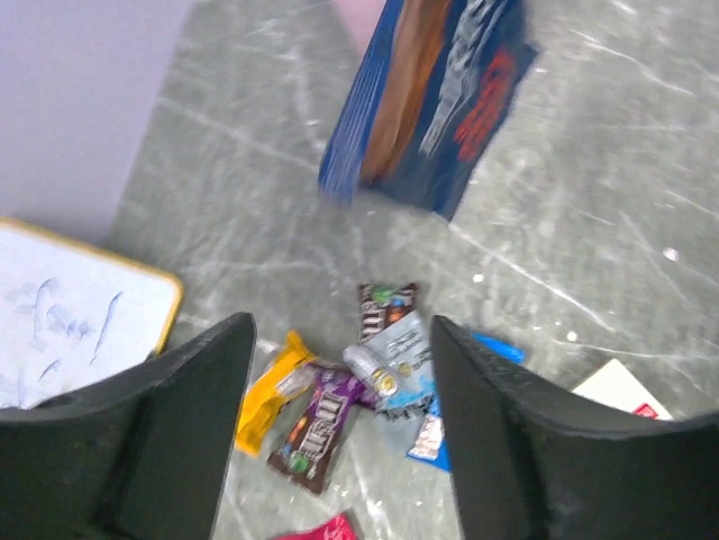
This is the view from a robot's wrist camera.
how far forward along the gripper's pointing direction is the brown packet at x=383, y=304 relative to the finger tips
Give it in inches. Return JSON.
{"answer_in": 6.4}

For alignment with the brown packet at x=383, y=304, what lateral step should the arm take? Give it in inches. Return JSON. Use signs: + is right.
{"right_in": 0.8}

